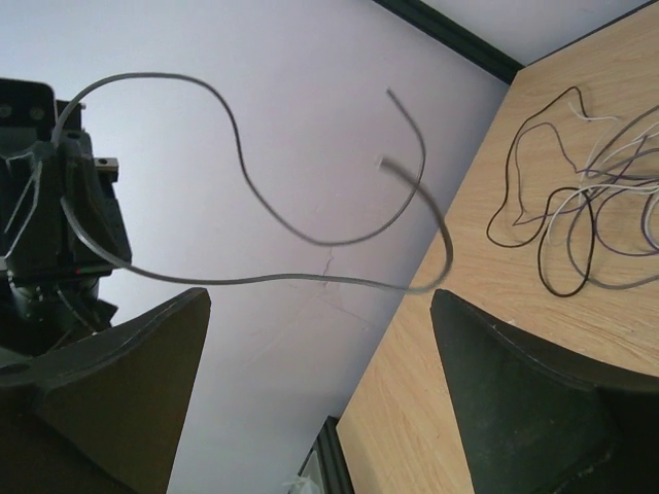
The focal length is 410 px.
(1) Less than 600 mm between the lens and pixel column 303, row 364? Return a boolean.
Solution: false
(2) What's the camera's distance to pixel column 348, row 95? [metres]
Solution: 0.714 m or so.
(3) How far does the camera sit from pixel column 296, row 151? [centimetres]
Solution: Depth: 71.6 cm.
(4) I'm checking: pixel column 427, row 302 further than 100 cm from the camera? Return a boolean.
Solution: false
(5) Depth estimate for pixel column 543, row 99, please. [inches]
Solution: I'd say 22.8 in.
